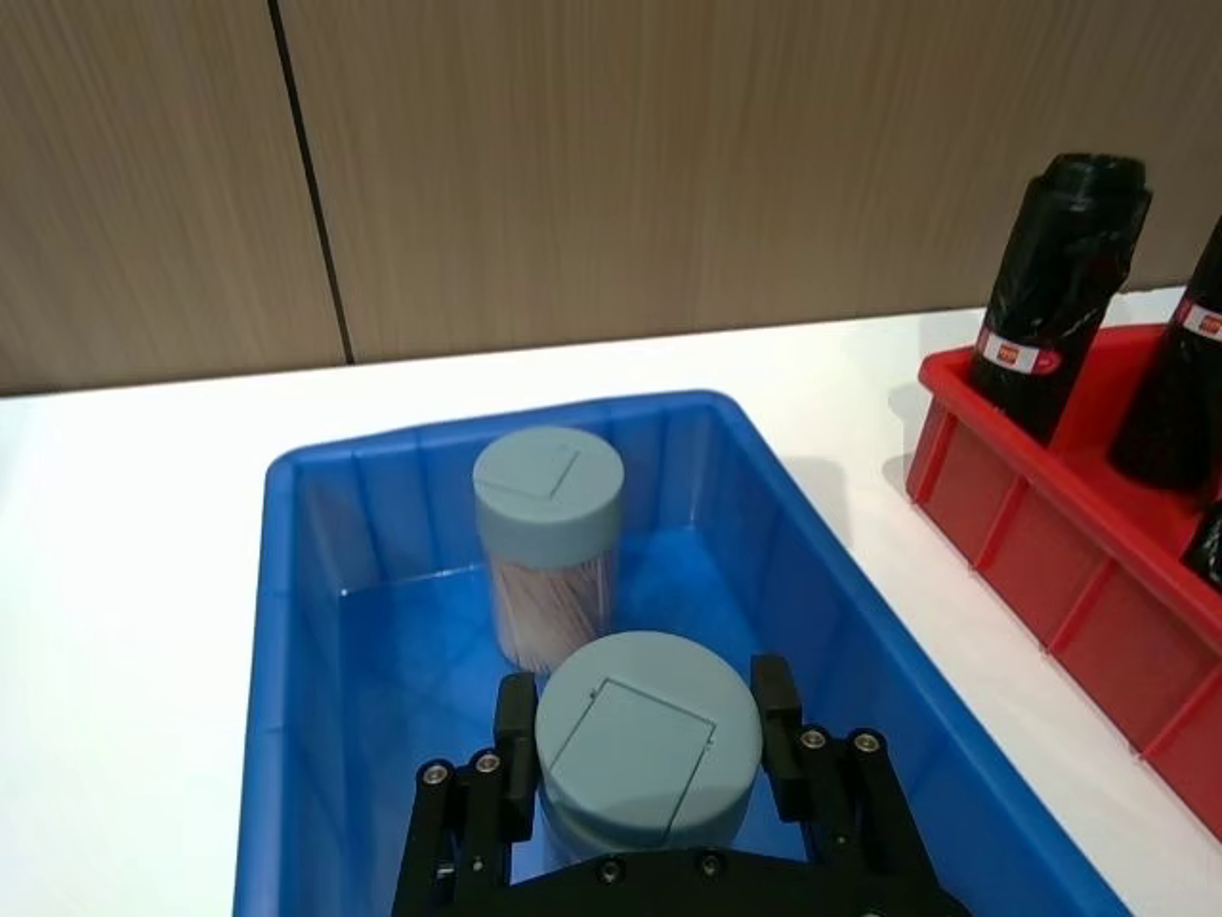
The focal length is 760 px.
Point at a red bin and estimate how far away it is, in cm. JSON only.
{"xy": [1068, 556], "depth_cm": 28.1}
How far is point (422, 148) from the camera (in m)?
0.390
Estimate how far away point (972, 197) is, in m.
0.493
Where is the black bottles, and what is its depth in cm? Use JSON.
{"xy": [1060, 270], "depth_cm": 27.2}
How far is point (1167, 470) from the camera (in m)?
0.368
